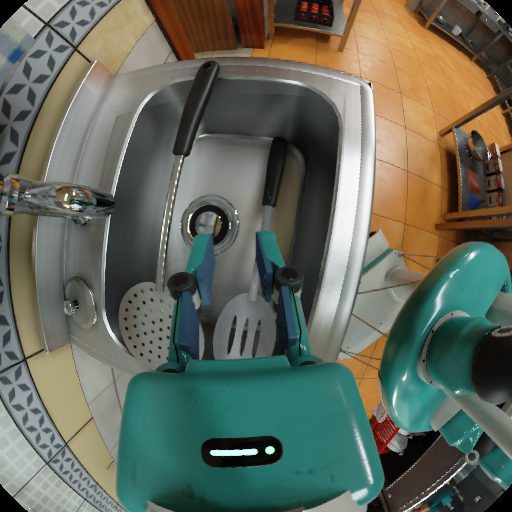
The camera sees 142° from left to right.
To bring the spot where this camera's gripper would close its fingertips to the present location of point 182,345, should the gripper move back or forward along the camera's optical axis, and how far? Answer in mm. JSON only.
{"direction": "back", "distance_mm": 64}

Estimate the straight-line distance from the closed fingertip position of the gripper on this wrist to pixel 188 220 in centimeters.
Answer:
19.2

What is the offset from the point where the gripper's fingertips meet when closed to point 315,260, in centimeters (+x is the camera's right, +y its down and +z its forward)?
(7.0, 0.2, 5.5)

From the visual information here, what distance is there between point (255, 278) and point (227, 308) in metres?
0.04

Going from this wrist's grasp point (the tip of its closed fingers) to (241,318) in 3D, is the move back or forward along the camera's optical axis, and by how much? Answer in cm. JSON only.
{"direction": "forward", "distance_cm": 8.8}

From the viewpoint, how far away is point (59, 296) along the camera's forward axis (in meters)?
0.18

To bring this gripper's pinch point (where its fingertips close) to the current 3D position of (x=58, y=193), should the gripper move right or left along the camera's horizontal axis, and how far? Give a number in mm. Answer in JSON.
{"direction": "left", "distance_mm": 113}

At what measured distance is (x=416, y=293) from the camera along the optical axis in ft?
1.05

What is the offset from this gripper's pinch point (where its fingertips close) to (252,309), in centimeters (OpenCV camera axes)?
(1.0, 5.8, 9.0)

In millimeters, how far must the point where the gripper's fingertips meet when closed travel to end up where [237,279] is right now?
167

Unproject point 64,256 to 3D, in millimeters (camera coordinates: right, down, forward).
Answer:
(-250, 1, 188)

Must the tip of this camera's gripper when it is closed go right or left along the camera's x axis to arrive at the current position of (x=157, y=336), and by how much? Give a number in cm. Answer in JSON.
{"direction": "left", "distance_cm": 9.1}

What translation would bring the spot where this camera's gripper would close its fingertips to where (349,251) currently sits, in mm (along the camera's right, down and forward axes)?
(95, -6, 31)

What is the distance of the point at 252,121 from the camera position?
0.24 meters

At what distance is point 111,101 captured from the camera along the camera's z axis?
17.0 centimetres

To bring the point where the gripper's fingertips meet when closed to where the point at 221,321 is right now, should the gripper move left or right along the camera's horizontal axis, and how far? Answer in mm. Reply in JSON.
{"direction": "left", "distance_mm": 23}

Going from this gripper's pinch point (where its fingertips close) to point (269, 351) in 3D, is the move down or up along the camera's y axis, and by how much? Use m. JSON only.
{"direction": "down", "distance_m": 0.101}

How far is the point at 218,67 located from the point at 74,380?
1.614 feet

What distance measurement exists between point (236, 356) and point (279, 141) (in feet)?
0.97

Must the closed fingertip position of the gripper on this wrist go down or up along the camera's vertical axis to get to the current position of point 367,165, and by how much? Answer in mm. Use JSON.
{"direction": "up", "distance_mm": 85}
